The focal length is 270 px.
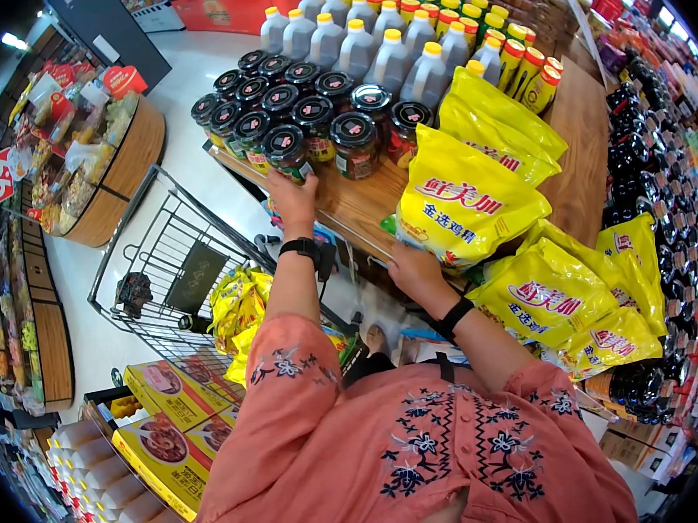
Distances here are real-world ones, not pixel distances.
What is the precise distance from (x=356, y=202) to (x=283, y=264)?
0.780ft

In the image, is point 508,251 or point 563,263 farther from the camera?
point 508,251

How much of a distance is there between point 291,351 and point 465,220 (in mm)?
326

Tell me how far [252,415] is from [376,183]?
53.2 centimetres

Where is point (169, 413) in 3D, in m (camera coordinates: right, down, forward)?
(-0.740, 0.629, 0.791)

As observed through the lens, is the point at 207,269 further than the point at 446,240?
Yes

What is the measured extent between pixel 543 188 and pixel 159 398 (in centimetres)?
144.7

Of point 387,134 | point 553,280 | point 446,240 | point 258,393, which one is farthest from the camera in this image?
point 387,134

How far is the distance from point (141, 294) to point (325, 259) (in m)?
0.65

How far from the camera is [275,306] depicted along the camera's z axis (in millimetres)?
390

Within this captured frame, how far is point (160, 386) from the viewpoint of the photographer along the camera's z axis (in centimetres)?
90.1

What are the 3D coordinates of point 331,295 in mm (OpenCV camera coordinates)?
(-96, 189, 1478)

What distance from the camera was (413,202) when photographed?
43.3 cm

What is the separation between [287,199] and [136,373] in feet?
3.48

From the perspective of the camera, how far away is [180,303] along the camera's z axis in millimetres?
812

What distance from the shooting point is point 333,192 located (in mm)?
587

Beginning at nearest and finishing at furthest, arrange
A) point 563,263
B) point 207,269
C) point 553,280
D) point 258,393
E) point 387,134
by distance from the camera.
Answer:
point 258,393
point 563,263
point 553,280
point 387,134
point 207,269

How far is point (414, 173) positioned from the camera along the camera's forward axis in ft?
1.27

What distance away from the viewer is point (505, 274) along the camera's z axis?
0.35 meters

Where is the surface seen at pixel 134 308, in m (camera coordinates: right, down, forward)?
(-0.664, 0.147, 0.624)

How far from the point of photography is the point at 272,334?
0.34 meters

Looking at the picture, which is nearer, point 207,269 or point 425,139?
point 425,139

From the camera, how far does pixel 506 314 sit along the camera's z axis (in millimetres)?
391
